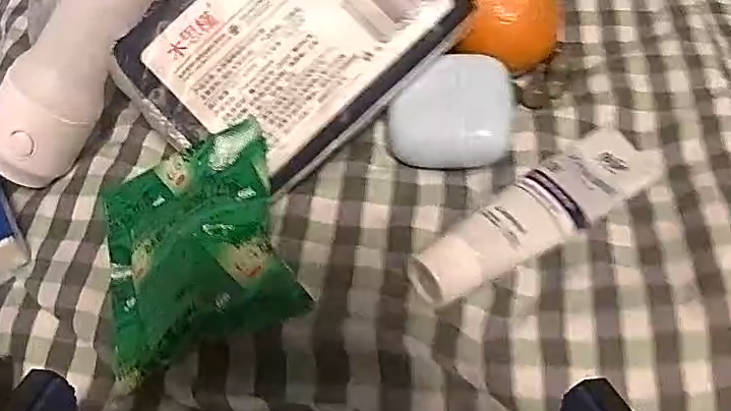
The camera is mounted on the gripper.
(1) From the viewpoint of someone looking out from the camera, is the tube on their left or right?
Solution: right
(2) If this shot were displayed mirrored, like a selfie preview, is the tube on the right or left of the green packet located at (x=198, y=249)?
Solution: left
